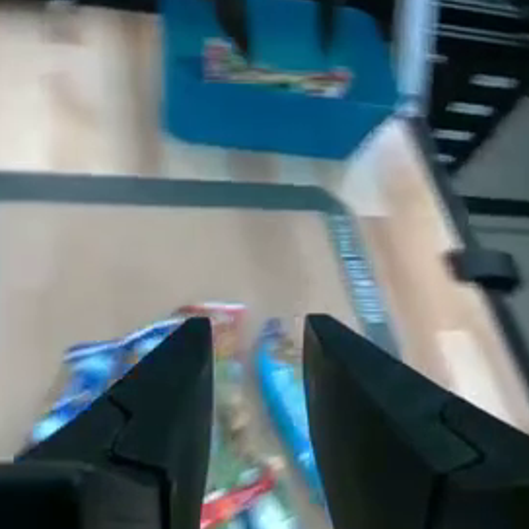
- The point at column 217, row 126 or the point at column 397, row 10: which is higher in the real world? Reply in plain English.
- The point at column 397, row 10 is higher.
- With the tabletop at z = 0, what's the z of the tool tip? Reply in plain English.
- The drop is 250 mm.
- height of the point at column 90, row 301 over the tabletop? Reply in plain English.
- It's 0 mm up.
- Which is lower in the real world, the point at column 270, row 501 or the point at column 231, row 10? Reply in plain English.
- The point at column 270, row 501 is lower.
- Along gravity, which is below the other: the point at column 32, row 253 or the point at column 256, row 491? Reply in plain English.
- The point at column 32, row 253 is lower.
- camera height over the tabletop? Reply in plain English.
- The camera is at 343 mm.
